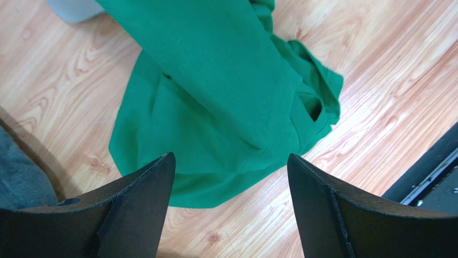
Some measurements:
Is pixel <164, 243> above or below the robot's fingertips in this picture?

below

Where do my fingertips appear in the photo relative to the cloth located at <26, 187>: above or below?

above

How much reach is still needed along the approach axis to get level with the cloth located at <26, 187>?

1.0 inches

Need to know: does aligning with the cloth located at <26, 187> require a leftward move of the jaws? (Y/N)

Y

